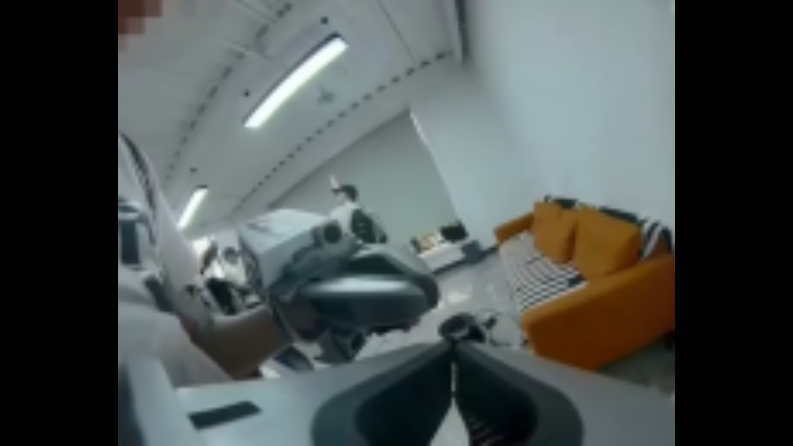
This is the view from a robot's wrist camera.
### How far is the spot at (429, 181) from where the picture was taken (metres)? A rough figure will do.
3.1 m

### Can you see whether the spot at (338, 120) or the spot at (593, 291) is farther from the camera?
the spot at (338, 120)

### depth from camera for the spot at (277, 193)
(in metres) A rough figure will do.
4.0 m

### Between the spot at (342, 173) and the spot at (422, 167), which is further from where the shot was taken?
the spot at (342, 173)

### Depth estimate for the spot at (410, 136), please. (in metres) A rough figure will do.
3.1 m

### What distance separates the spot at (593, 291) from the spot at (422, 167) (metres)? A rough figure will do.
2.8 m

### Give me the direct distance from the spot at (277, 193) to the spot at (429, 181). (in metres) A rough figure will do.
2.8 m

